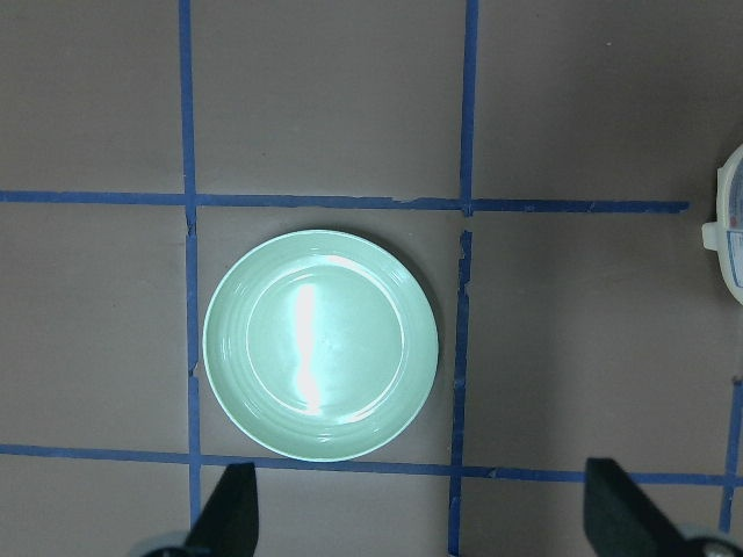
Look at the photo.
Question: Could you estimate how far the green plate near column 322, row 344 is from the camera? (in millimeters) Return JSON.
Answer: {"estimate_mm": 486}

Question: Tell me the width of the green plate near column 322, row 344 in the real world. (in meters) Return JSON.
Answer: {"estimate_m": 0.209}

